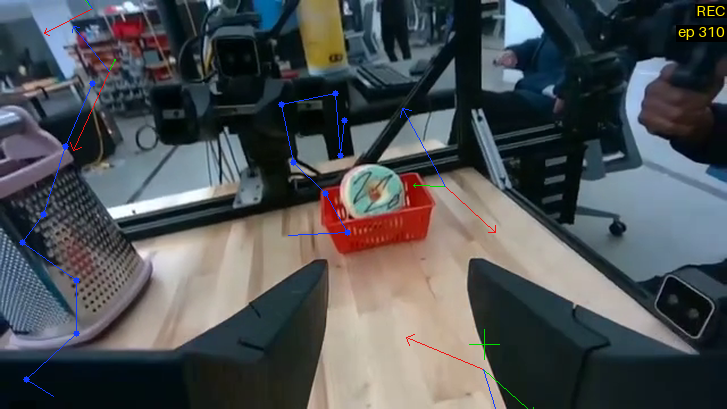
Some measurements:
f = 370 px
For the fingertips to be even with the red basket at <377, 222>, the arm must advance 35 cm.
